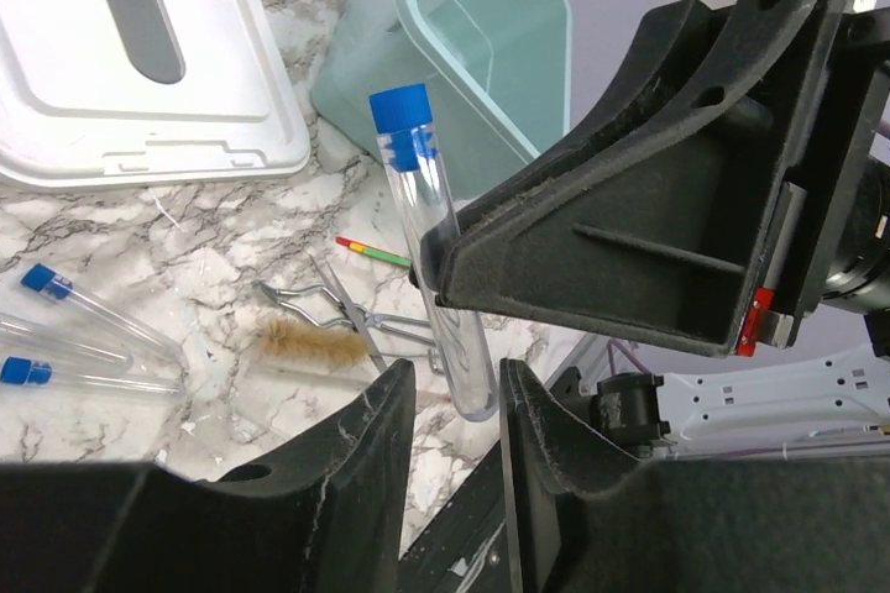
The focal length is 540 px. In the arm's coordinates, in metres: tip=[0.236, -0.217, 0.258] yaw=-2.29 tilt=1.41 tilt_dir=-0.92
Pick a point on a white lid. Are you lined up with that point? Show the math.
White lid: at (71, 122)
Where the gripper would land if lowered vertically: (459, 370)
Error right in the image ≈ -0.078 m
Error up in the image ≈ 0.170 m
Image right, in the arm's axes = (cos(yaw), sin(yaw)) = (cos(-2.29), sin(-2.29)) = (-0.659, -0.752)
Image up, in the arm's axes = (-sin(yaw), cos(yaw)) = (0.752, -0.659)
Move = error right × image right + error up × image up = -0.078 × (-0.659, -0.752) + 0.170 × (0.752, -0.659) = (0.179, -0.053) m
New position = tip + move = (0.236, -0.217) + (0.179, -0.053) = (0.415, -0.270) m
Distance to move = √(0.179² + (-0.053)²) = 0.187 m
Lined up (within 0.02 m)? 0.187 ≥ 0.02, so no
